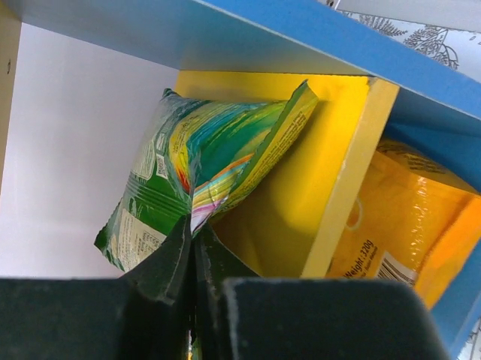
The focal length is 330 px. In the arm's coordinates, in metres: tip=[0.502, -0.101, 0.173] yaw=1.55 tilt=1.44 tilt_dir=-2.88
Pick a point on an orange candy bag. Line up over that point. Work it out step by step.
Orange candy bag: pixel (421, 217)
Where the gripper would land: (232, 228)
Gap right in the image ≈ 0.043 m
Gap up in the image ≈ 0.003 m
Image right, in the arm's axes = (cos(yaw), sin(yaw)) = (cos(1.55), sin(1.55)) = (0.021, 1.000)
Image up, in the arm's axes = (-sin(yaw), cos(yaw)) = (-1.000, 0.021)
Move = gap right * image right + gap up * image up = 0.043 * (0.021, 1.000) + 0.003 * (-1.000, 0.021) = (-0.002, 0.043) m
Target = tip + move = (0.502, -0.101) + (-0.002, 0.043) = (0.500, -0.058) m
Length of the move = sqrt((-0.002)^2 + 0.043^2) = 0.043 m
Lined up before the move (within 0.02 m)? 0.043 >= 0.02, so no
